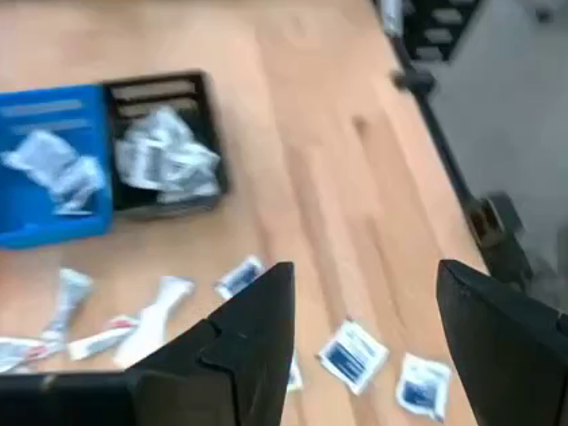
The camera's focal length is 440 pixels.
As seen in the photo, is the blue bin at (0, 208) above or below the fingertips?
Above
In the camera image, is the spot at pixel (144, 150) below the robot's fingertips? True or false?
False
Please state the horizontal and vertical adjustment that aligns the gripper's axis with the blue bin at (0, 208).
Left by 31.2 cm, then down by 9.2 cm
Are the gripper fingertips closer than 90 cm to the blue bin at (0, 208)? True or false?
True
